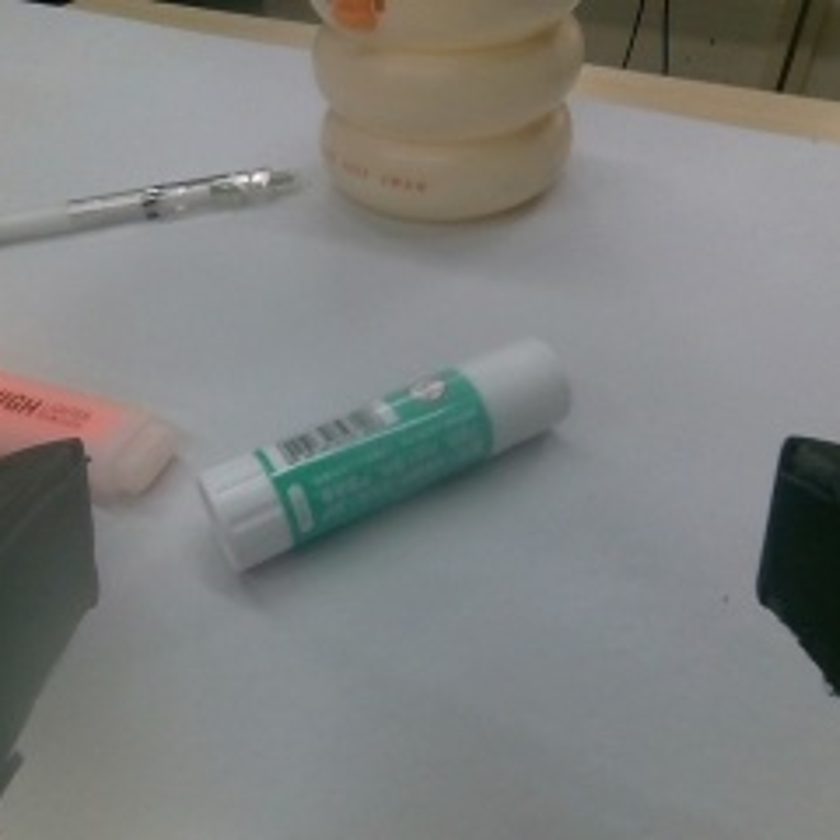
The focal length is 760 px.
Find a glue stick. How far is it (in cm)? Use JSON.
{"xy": [292, 491], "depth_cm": 17.3}
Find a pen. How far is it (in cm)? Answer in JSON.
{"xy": [222, 190], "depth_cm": 31.4}
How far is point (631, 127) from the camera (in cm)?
34.8
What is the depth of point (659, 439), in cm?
20.5
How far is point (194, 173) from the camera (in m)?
0.338
